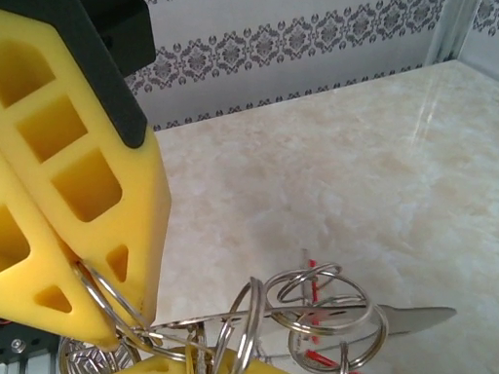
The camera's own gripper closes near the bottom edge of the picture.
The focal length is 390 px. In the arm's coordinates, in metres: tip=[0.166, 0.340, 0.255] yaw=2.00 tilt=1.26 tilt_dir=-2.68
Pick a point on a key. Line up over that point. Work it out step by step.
Key: pixel (418, 317)
Going straight down, the gripper lands: below the picture
Error right in the picture ≈ 0.177 m
Error up in the picture ≈ 0.150 m
Picture right, in the arm's axes = (cos(yaw), sin(yaw)) = (cos(2.00), sin(2.00)) = (-0.416, 0.909)
Picture up, in the arm's axes = (-sin(yaw), cos(yaw)) = (-0.909, -0.416)
Move = error right × picture right + error up × picture up = 0.177 × (-0.416, 0.909) + 0.150 × (-0.909, -0.416) = (-0.210, 0.098) m
Goal = tip + move = (0.166, 0.340) + (-0.210, 0.098) = (-0.044, 0.438) m
Distance to move = √((-0.210)² + 0.098²) = 0.232 m
Lined up already (within 0.02 m)? 0.232 ≥ 0.02, so no
